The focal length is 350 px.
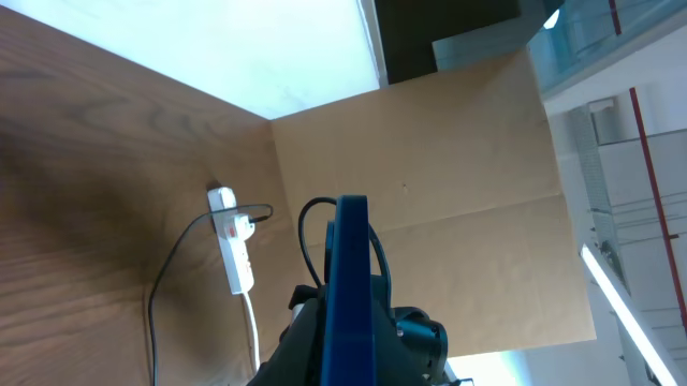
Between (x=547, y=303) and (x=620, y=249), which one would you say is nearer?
(x=547, y=303)

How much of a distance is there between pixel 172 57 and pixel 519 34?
35.08 inches

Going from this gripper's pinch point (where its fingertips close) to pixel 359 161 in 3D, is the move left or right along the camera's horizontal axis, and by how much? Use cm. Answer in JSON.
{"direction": "right", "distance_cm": 3.8}

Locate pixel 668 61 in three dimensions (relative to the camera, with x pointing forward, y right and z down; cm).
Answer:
(211.8, 197.1, -80.9)

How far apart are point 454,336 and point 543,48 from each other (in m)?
2.991

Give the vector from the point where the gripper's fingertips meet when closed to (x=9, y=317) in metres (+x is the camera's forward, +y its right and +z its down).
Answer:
(0.210, -0.297, 0.076)

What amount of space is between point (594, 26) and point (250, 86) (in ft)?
10.148

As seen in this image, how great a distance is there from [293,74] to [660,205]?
10.395ft

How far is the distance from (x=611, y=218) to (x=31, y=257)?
348.9 cm

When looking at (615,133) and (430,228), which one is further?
(615,133)

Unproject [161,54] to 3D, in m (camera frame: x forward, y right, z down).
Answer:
(0.535, -0.286, -0.216)

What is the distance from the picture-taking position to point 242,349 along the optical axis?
2.160 ft

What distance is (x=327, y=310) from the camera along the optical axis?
70 mm

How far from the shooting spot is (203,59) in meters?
0.583

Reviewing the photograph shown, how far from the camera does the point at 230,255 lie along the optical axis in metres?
0.659

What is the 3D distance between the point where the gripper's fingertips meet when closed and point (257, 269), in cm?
74.3

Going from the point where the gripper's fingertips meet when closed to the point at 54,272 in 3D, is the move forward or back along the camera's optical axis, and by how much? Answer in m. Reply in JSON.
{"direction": "forward", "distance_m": 0.256}

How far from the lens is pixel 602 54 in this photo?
2.104m

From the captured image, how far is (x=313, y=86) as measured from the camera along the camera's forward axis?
0.853 m

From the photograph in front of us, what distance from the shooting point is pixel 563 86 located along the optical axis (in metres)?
2.445

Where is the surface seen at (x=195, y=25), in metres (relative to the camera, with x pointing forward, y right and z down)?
(0.476, -0.207, -0.232)

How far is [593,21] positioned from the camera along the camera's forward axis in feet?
8.892

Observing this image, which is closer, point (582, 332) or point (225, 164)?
point (225, 164)

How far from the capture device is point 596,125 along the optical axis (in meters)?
2.836

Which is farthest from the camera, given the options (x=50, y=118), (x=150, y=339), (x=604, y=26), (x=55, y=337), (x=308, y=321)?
(x=604, y=26)

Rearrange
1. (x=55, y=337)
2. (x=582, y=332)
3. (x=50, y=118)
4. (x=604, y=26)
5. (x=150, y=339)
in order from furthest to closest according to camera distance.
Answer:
(x=604, y=26) > (x=582, y=332) > (x=150, y=339) > (x=50, y=118) > (x=55, y=337)

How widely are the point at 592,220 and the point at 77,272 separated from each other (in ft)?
12.393
